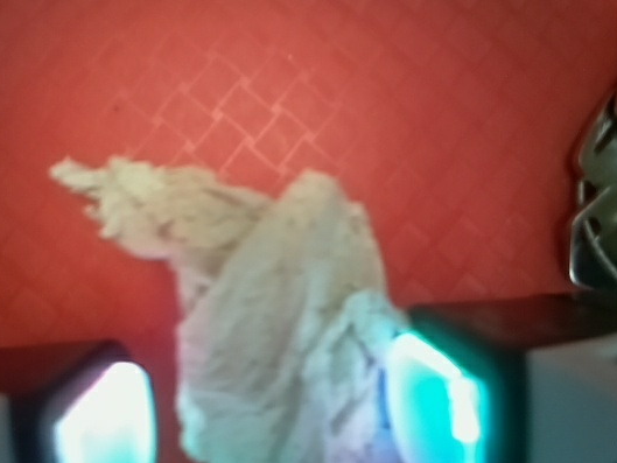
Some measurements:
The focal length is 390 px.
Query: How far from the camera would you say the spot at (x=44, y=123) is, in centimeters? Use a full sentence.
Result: From the lens, the spot at (x=44, y=123) is about 6.7 centimeters away.
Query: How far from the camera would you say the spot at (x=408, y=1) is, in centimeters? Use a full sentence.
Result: The z-distance from the camera to the spot at (x=408, y=1) is 7.9 centimeters.
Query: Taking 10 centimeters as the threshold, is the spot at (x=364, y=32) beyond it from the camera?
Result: no
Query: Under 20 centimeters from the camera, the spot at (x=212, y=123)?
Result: yes
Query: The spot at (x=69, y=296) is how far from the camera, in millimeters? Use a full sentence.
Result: Along the camera's viewing axis, the spot at (x=69, y=296) is 69 millimeters out.
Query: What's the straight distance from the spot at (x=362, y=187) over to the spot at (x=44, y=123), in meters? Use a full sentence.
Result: The spot at (x=362, y=187) and the spot at (x=44, y=123) are 0.064 meters apart.
